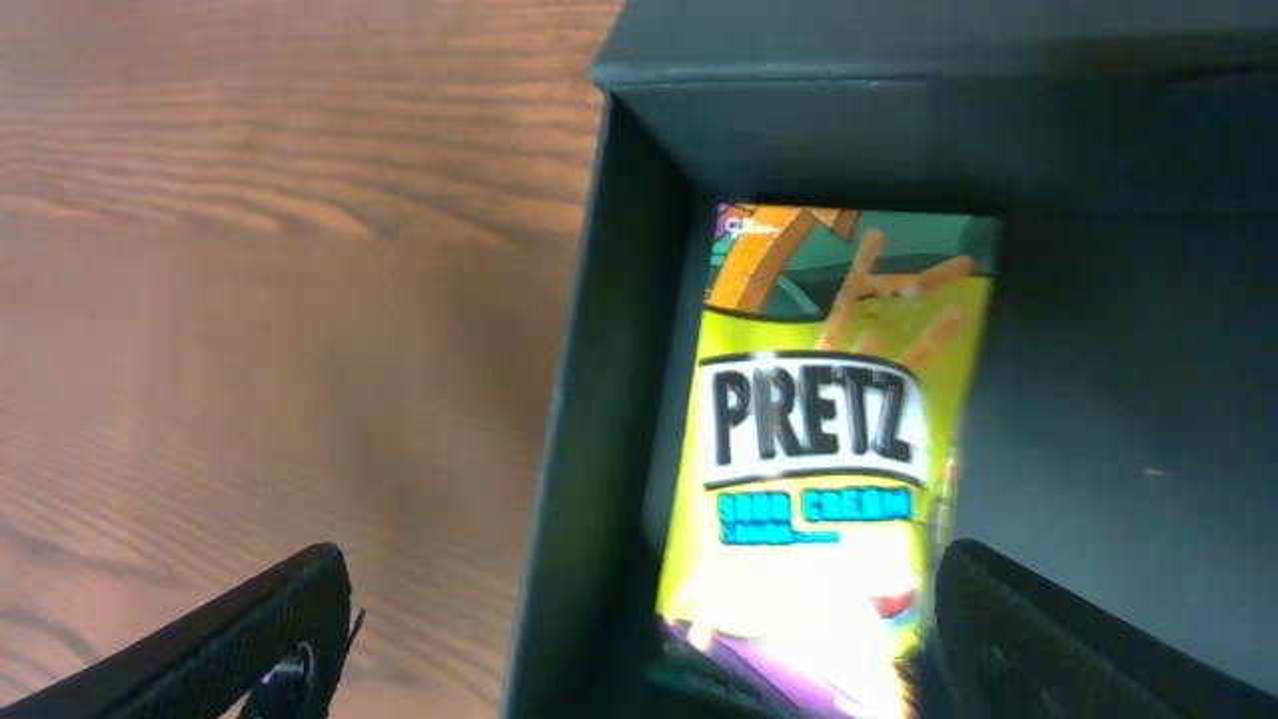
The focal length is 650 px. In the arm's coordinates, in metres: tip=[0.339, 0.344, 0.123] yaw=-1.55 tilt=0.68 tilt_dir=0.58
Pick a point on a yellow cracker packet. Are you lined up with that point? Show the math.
Yellow cracker packet: pixel (849, 288)
Going straight down, the gripper lands at: (767, 522)
Error right in the image ≈ 0.024 m
Error up in the image ≈ 0.066 m
Image right, in the arm's axes = (cos(yaw), sin(yaw)) = (cos(-1.55), sin(-1.55)) = (0.021, -1.000)
Image up, in the arm's axes = (-sin(yaw), cos(yaw)) = (1.000, 0.021)
Move = error right * image right + error up * image up = 0.024 * (0.021, -1.000) + 0.066 * (1.000, 0.021) = (0.067, -0.023) m
Goal = tip + move = (0.339, 0.344) + (0.067, -0.023) = (0.406, 0.321) m
Distance to move = sqrt(0.067^2 + (-0.023)^2) = 0.071 m
Lined up (within 0.02 m)? 0.071 >= 0.02, so no
